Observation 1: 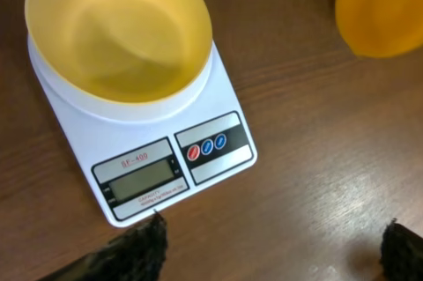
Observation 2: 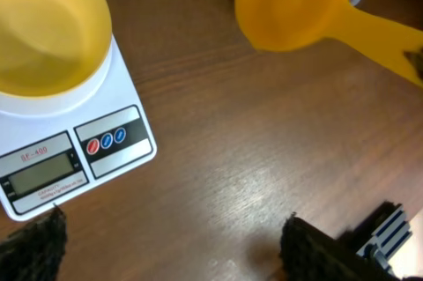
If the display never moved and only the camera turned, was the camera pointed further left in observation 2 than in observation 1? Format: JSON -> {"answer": "no"}
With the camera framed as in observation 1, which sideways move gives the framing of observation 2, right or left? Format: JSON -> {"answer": "right"}
